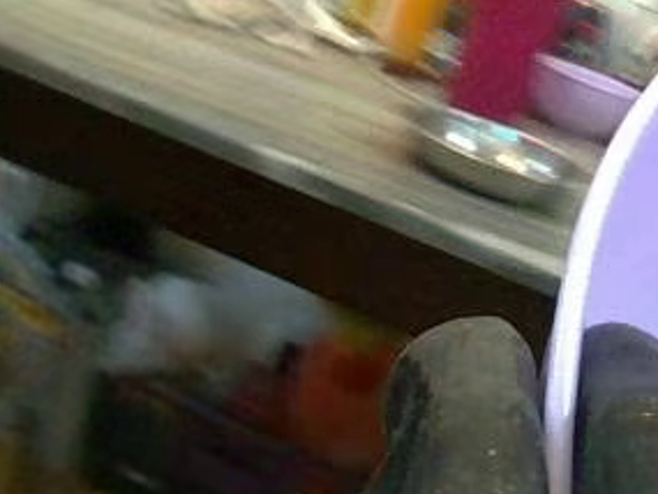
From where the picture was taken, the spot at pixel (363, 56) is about 1.068 meters away.
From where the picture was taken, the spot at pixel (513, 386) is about 0.075 meters away.
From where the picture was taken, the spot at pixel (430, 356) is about 0.081 meters away.
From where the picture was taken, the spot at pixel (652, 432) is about 0.067 meters away.
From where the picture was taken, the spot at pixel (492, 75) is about 0.933 meters away.
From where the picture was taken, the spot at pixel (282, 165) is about 0.631 meters away.
